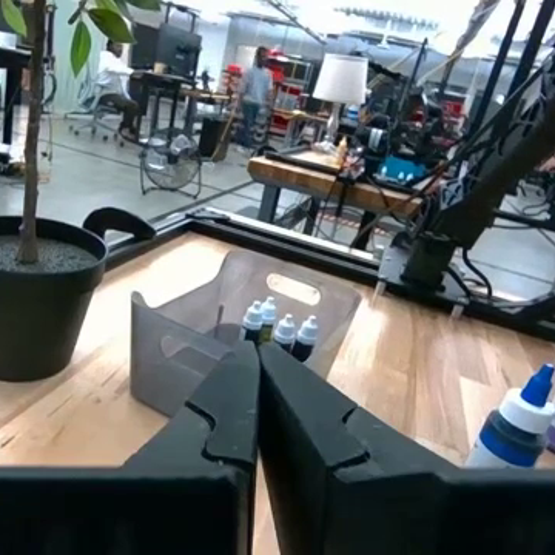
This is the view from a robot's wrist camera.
Homework: in the wrist camera image, how far above or below the gripper axis is the blue-capped bottle near column 509, row 446? That's 14.4 centimeters down, gripper frame.
Along the viewing direction, how far away is the blue-capped bottle near column 509, row 446? 30.6 centimeters from the camera.
Which way to the blue-capped bottle near column 509, row 446 from the tool tip, left or right? It's right for the blue-capped bottle near column 509, row 446.
Would you say the black round plastic plant pot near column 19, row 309 is less than 40 centimeters from the gripper's fingertips? (Y/N) Y
